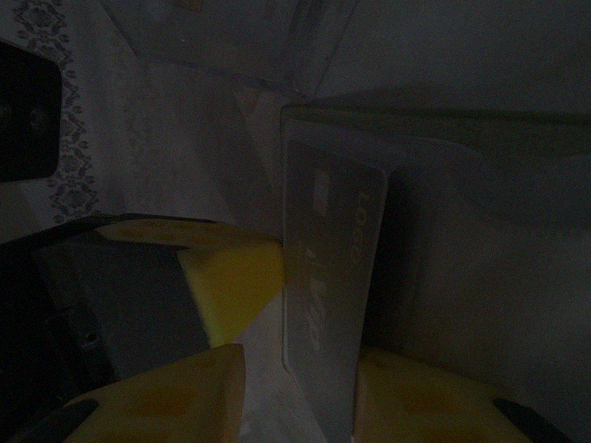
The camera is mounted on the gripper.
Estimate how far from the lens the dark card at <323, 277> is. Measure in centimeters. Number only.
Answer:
9.2
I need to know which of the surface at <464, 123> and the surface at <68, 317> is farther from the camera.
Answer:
surface at <68, 317>
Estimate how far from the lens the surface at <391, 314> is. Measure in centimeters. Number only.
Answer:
8.7
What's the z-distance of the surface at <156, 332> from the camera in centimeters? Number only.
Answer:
11.1
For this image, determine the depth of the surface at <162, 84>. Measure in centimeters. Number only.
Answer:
25.8
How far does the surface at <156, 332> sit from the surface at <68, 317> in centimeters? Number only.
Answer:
3.0
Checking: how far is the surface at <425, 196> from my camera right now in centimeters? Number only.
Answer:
7.0
